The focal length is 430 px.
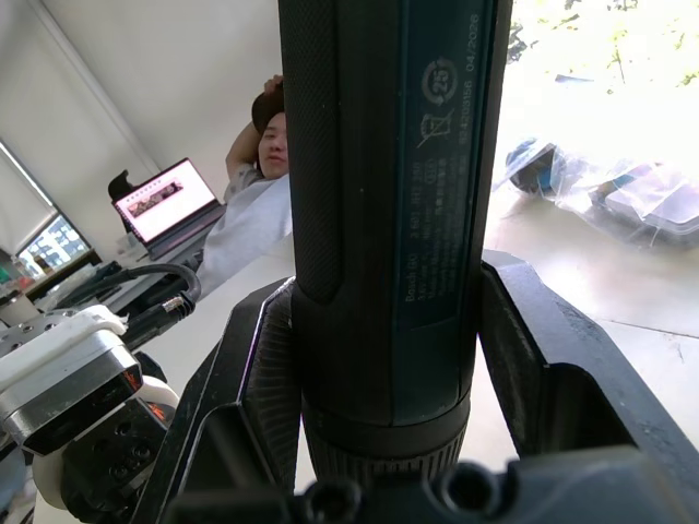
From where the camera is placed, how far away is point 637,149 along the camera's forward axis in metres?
0.323

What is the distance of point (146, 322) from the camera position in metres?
0.189

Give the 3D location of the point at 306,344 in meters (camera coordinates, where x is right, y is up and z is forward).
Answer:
(-0.008, -0.016, 0.079)

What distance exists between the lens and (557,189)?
0.361 meters

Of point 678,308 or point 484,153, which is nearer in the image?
point 484,153

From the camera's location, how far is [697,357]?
8.43 inches

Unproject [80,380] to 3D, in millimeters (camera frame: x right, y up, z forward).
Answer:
(-94, -42, 147)

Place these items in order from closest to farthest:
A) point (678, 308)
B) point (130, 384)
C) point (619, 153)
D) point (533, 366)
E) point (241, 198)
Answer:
1. point (533, 366)
2. point (130, 384)
3. point (678, 308)
4. point (619, 153)
5. point (241, 198)

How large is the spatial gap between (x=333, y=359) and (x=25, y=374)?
0.124m

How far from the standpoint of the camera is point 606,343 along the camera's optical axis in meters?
0.062

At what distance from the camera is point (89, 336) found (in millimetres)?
151

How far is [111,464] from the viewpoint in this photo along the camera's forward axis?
165mm

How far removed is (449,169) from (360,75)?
0.060 ft

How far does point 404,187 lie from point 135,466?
0.547 feet

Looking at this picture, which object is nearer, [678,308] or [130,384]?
[130,384]

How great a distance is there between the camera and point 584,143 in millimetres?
357

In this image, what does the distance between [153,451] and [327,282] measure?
146 millimetres

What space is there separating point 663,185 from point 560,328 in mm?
288

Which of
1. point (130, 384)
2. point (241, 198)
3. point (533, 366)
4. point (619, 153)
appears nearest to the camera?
point (533, 366)

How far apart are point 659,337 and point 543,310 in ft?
0.731

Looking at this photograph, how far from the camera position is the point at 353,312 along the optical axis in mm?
69

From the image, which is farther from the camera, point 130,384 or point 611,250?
point 611,250

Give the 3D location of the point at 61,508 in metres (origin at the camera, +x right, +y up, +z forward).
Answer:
(-0.122, -0.105, 0.178)
